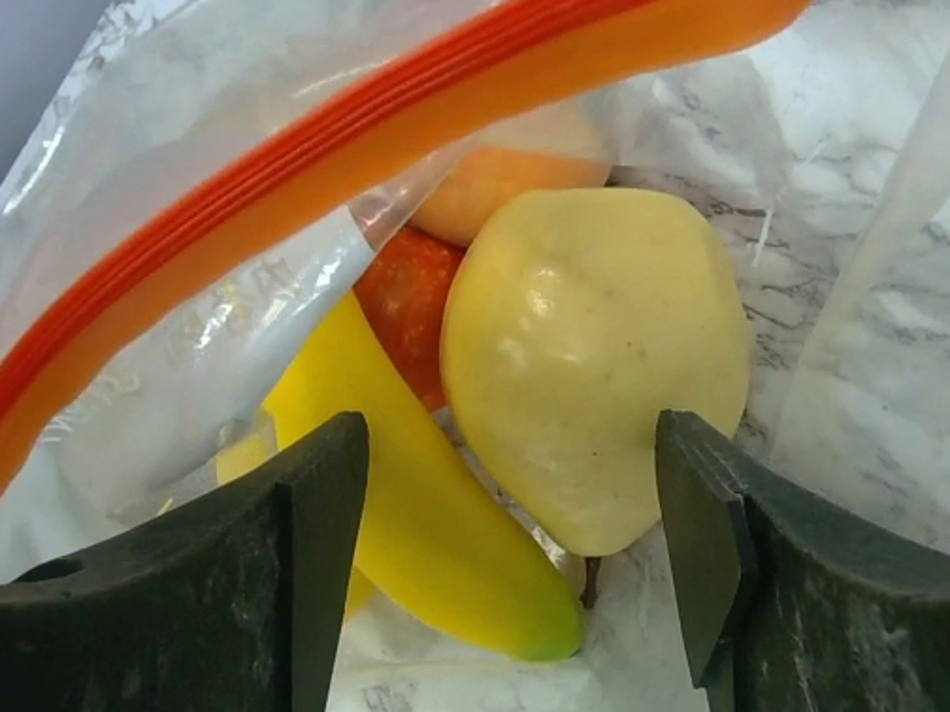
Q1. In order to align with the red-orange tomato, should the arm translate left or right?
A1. Left

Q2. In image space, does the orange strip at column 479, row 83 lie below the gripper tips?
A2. No

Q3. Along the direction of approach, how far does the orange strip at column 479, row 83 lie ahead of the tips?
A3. 6 millimetres

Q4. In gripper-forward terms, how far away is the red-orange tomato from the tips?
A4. 54 millimetres

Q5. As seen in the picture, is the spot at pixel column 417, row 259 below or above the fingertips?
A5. Above

